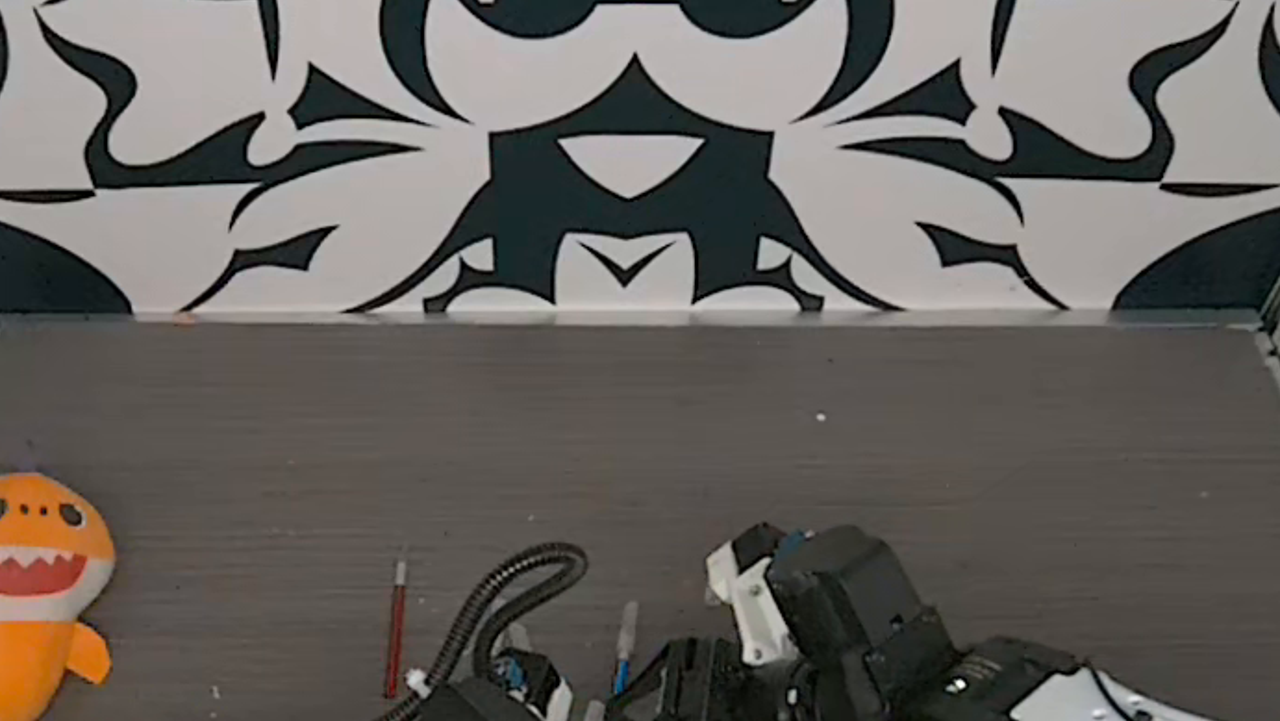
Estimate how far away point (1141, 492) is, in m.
1.124
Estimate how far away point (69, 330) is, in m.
1.243
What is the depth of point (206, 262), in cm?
122.9
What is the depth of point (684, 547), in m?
0.847
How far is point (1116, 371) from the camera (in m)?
1.238
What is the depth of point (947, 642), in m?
0.703
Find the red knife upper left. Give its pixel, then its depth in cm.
(391, 634), 102.4 cm
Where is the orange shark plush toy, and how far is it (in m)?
(13, 564), 0.971 m
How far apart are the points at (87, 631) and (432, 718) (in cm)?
46.9
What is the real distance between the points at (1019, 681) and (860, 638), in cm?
7.8
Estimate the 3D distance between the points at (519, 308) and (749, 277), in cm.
20.7
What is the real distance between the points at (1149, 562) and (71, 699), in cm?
80.7
